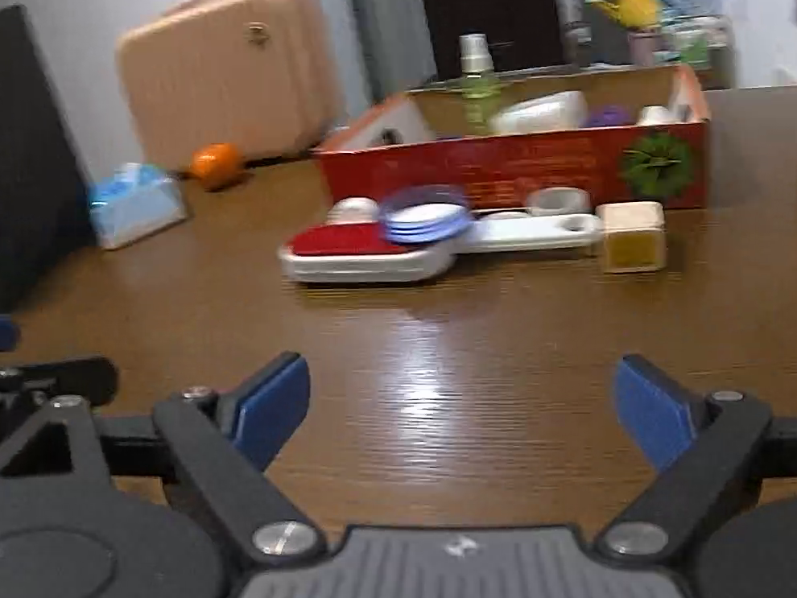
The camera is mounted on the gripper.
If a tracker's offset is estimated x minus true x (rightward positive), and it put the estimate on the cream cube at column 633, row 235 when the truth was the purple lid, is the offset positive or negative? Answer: Positive
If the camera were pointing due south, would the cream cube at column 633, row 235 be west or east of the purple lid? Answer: West
